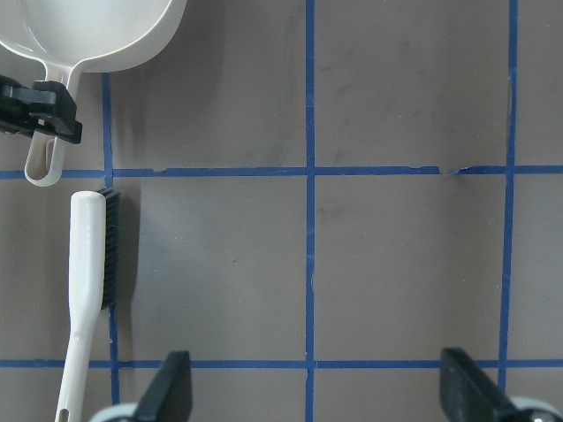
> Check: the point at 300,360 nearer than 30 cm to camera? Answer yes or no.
no
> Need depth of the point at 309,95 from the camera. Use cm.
Depth: 48.1 cm.
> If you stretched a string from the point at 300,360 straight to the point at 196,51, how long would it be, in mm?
They're about 394 mm apart.
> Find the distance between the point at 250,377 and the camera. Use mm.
I'd say 513 mm.
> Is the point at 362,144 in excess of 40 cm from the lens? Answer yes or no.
yes
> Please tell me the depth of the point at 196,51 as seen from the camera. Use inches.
That's 18.9 in.
